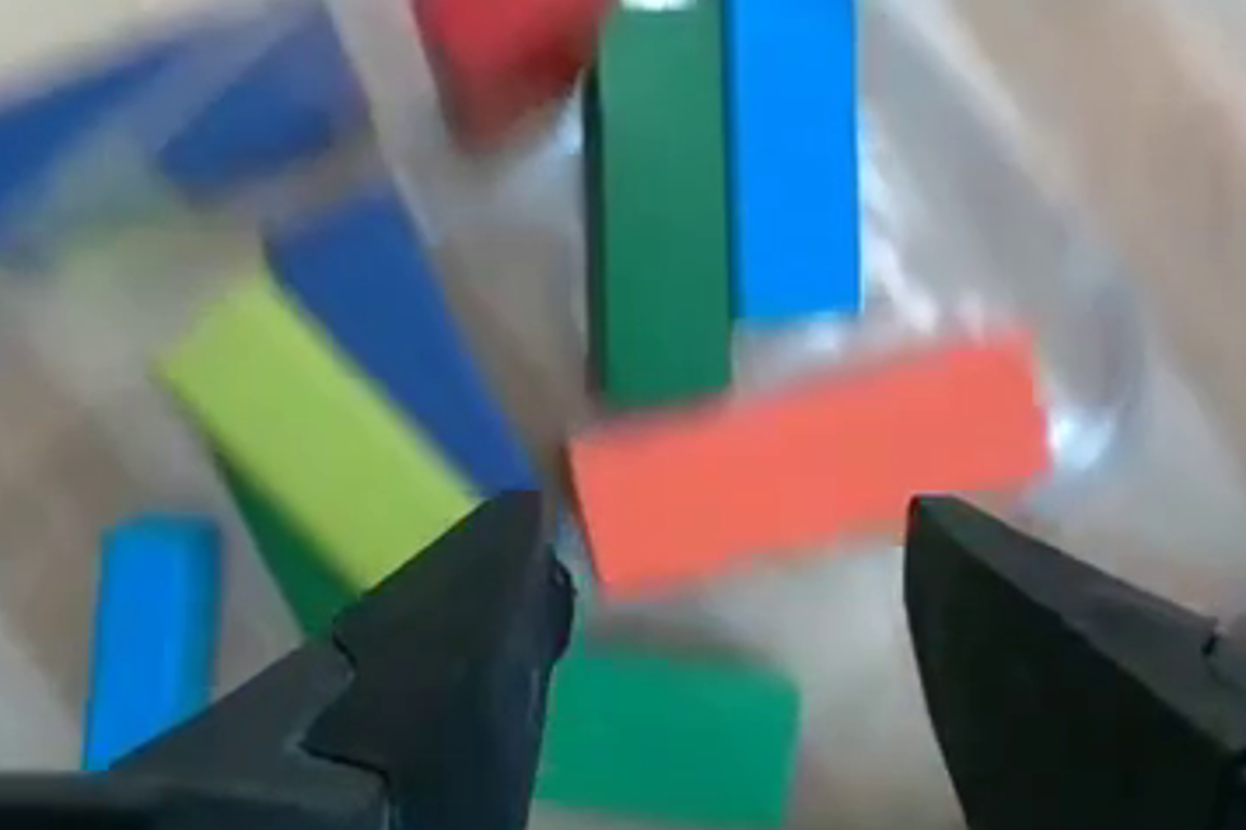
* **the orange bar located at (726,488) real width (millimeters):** 31
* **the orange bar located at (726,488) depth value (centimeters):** 21
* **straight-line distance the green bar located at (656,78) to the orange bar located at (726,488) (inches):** 3
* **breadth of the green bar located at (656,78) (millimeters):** 25
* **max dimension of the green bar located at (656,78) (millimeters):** 72
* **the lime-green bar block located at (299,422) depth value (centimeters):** 19
